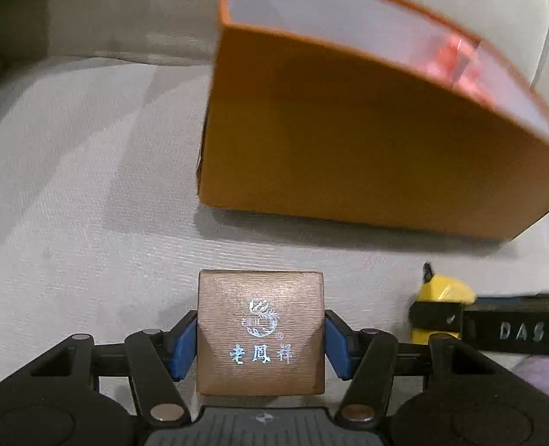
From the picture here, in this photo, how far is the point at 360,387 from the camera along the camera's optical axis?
6.8 centimetres

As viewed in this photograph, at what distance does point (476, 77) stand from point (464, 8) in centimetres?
9.6

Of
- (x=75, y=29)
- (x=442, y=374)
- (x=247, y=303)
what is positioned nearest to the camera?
(x=442, y=374)

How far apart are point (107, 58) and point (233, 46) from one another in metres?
0.242

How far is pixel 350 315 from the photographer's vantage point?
0.185 meters

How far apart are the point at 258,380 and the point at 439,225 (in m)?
0.176

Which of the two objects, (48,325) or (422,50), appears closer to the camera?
(48,325)

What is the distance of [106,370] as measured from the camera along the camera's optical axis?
0.079m

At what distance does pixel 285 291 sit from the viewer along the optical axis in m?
0.128

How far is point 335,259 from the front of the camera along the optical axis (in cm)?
20.3

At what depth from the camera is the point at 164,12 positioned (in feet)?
0.797

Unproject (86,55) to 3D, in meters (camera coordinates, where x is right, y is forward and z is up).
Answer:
(-0.193, 0.262, 0.179)

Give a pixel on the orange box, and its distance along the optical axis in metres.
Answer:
(349, 136), 0.144 metres

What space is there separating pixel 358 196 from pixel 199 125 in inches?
5.13

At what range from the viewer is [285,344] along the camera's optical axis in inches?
4.72

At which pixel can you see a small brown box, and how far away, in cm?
[260, 328], 12.1 cm

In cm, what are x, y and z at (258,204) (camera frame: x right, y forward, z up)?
(-0.9, 18.9, 1.1)

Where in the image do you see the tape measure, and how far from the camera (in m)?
(445, 293), 0.173 m

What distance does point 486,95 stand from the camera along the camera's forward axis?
27.0 centimetres

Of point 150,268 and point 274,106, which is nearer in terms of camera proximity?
point 274,106
